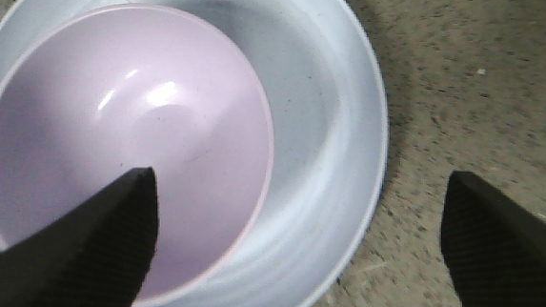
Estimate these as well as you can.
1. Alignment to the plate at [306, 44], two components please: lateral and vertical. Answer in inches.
0.1 in right and 0.0 in up
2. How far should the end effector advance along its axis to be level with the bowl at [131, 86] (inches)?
5.6 in
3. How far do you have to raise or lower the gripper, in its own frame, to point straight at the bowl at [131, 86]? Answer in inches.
0.9 in down
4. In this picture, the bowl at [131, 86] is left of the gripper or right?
Left
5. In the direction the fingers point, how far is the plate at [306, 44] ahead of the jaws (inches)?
5.8 in
